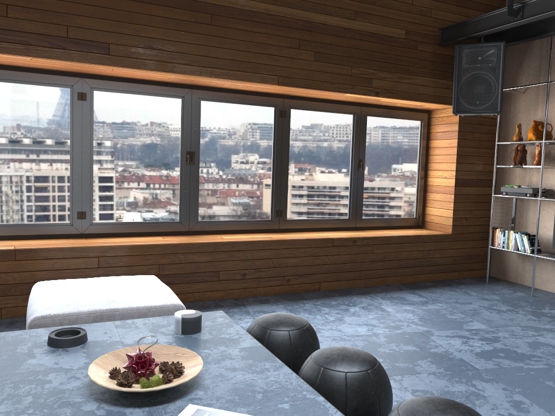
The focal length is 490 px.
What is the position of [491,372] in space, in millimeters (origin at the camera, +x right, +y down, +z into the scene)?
(1310, 1009, 2989)

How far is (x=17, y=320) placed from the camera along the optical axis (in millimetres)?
3631

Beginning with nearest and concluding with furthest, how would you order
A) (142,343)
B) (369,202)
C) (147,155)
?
(142,343), (147,155), (369,202)

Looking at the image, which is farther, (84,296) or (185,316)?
(84,296)

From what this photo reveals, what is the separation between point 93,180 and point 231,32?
1.77 meters

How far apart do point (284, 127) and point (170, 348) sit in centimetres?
343

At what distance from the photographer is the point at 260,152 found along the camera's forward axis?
4.94 metres

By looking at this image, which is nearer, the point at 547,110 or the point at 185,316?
the point at 185,316

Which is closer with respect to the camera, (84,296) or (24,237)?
(84,296)

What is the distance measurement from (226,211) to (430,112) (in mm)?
2788

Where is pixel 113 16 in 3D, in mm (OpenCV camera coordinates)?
(-1285, -1502, 3797)

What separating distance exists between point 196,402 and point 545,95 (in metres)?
5.10

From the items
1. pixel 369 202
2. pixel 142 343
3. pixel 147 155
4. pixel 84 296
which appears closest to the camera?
pixel 142 343

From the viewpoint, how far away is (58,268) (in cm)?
379

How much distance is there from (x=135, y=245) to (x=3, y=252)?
3.14ft

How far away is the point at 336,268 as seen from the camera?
193 inches

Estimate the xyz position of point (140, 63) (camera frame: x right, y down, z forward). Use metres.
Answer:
(-1.11, -1.17, 3.91)

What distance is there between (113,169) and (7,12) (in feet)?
4.73

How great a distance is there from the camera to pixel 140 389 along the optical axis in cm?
154

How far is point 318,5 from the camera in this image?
14.9ft

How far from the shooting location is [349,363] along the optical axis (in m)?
1.91

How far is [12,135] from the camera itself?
13.1 ft

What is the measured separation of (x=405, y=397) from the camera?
262 centimetres
